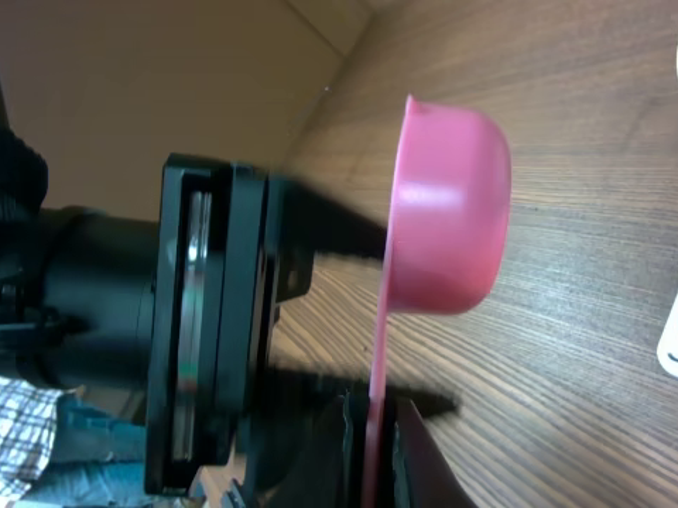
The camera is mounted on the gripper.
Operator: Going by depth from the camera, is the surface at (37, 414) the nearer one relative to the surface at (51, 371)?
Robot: No
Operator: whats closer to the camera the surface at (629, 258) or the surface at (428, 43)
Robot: surface at (629, 258)
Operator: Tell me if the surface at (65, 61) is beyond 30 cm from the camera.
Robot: Yes
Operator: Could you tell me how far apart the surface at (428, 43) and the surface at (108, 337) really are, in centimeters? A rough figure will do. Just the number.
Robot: 62
